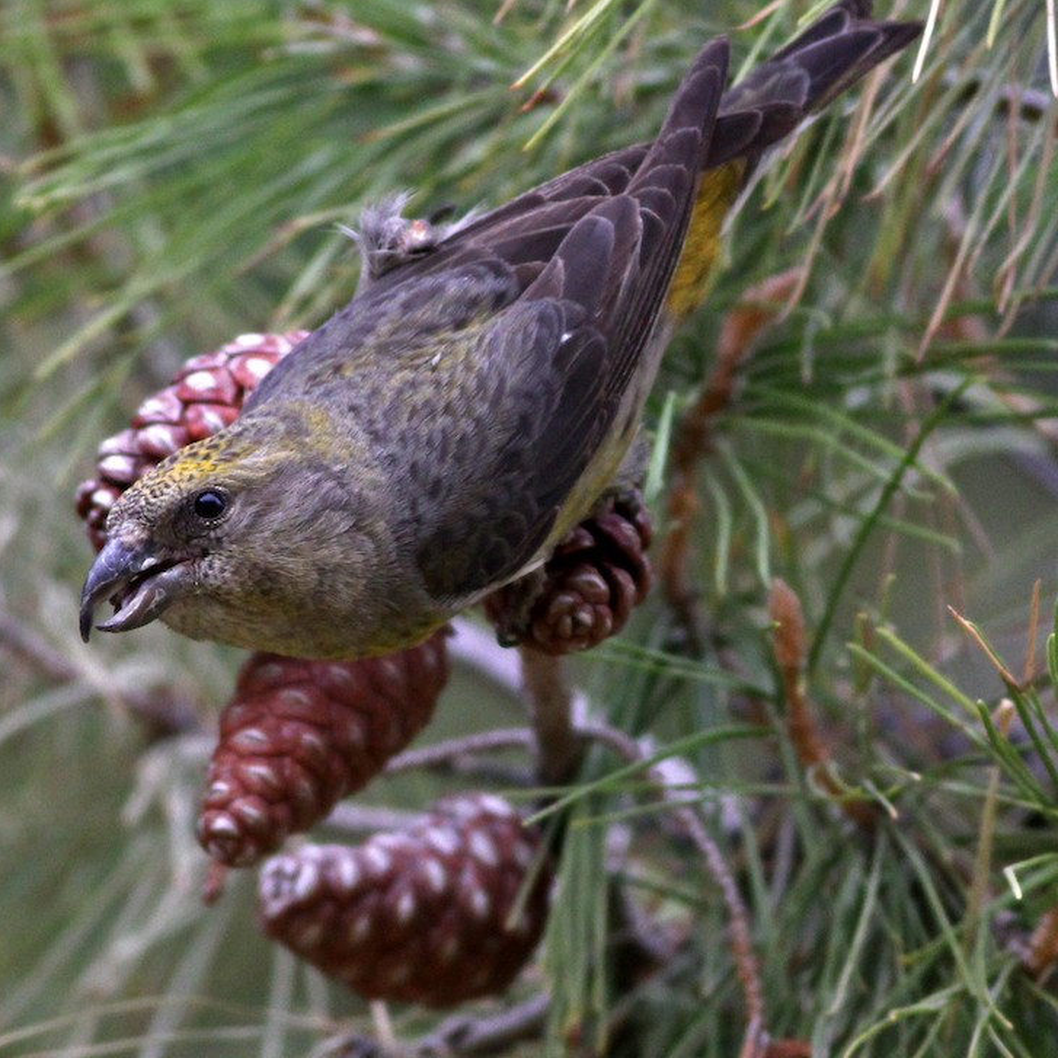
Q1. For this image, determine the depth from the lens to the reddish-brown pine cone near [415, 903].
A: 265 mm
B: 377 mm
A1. B: 377 mm

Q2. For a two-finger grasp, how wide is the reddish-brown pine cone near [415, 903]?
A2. 26 mm.

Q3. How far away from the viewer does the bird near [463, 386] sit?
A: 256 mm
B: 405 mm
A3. B: 405 mm

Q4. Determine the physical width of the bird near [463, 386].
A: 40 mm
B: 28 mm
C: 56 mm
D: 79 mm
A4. C: 56 mm

